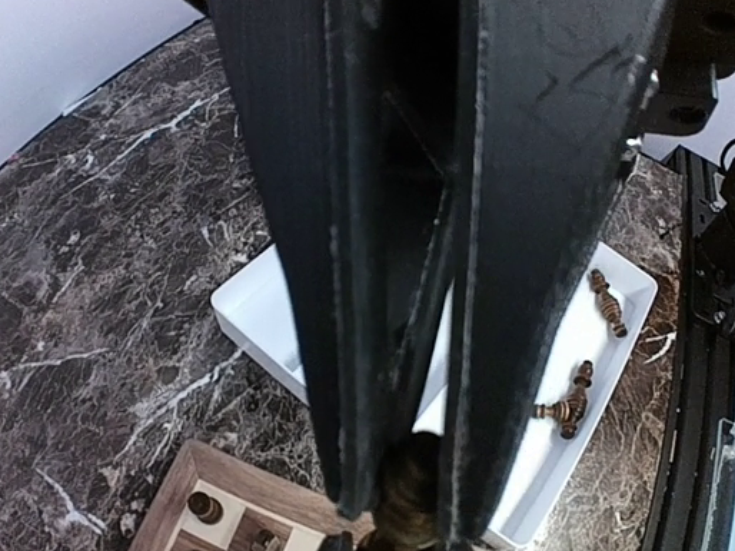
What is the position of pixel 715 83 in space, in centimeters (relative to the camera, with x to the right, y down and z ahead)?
(6.3, -3.6, 6.9)

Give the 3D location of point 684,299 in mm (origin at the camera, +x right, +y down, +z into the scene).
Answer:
(316, 22, 419)

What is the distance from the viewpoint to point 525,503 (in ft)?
0.98

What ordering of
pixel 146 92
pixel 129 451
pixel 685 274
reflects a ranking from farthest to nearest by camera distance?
pixel 146 92 > pixel 685 274 > pixel 129 451

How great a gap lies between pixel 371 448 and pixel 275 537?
0.770 feet

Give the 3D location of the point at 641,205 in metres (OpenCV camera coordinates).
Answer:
(0.309, -0.081, 0.493)

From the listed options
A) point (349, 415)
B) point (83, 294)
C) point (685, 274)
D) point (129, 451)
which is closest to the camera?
point (349, 415)

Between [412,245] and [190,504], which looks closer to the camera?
[412,245]

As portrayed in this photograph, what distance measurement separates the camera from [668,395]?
35.5cm

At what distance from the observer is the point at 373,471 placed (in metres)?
0.06

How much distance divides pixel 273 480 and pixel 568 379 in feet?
0.76

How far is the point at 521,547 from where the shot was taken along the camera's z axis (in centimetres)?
26.5

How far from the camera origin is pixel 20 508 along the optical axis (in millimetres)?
256

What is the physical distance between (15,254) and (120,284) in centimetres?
12.9

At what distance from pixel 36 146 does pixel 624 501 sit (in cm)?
66.9

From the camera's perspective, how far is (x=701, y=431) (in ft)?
1.11

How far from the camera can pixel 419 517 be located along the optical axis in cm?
6.4

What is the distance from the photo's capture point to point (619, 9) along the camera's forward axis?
0.04 meters

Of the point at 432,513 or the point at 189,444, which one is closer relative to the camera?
the point at 432,513

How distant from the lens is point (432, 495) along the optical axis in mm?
62

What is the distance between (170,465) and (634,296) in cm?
39.7

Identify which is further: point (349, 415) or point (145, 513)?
point (145, 513)

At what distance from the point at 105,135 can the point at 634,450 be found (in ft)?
1.96
